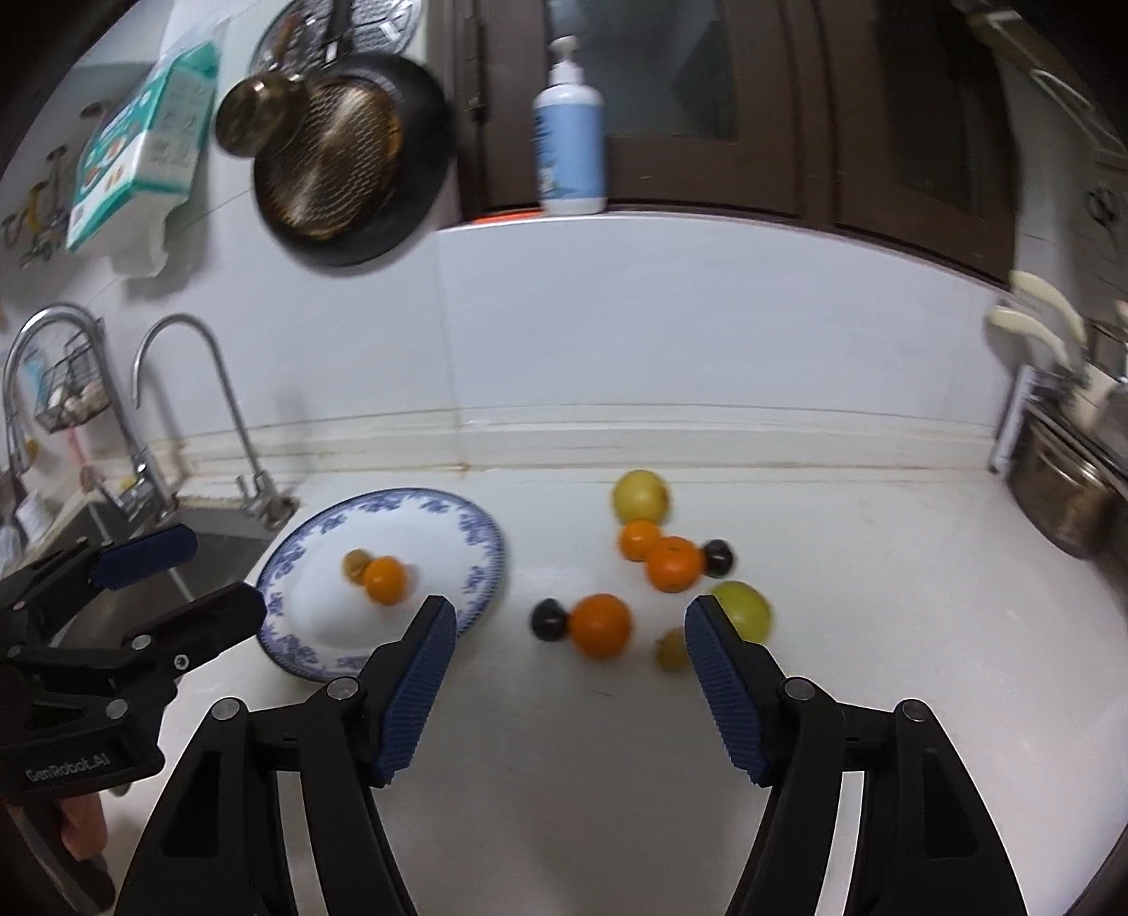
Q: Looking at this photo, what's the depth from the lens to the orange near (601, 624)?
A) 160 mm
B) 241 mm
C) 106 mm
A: B
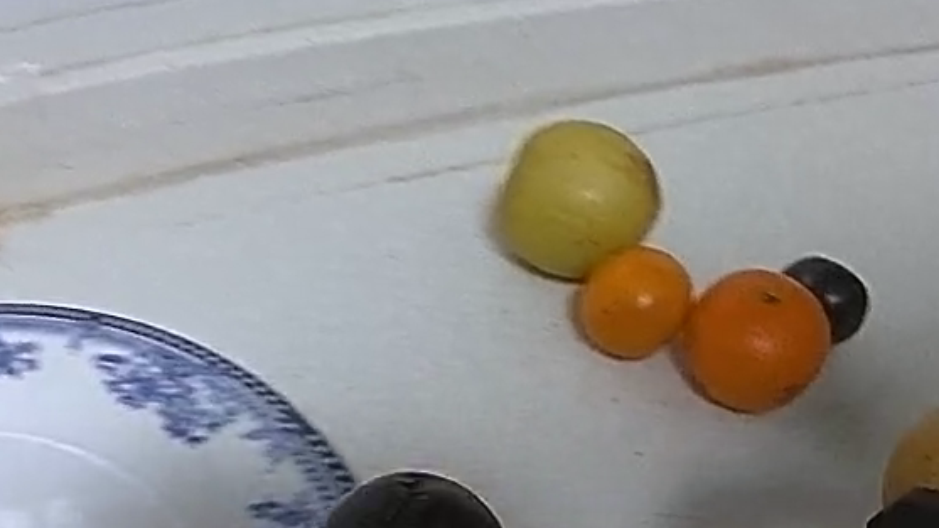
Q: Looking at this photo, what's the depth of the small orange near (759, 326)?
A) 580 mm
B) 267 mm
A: B
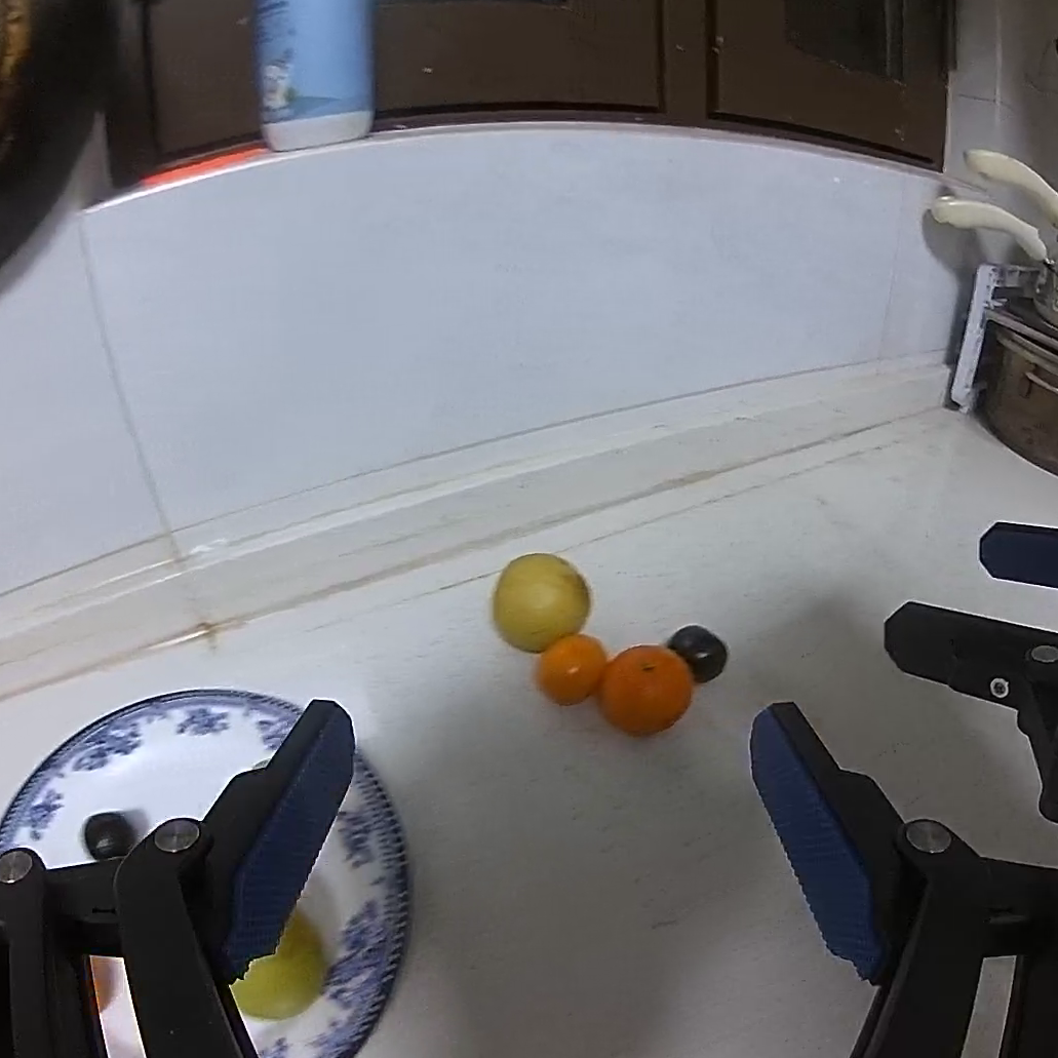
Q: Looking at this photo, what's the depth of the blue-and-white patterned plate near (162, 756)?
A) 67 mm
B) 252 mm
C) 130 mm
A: B
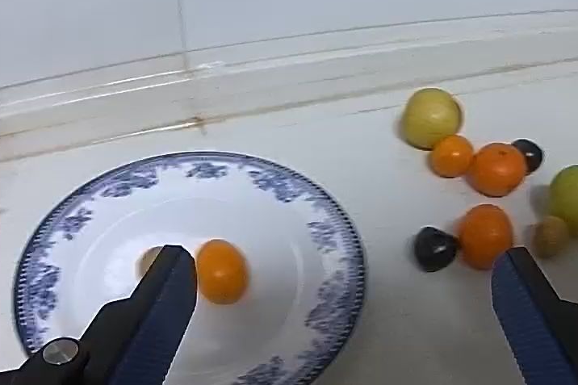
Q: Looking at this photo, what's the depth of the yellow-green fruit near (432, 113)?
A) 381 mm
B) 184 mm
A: A
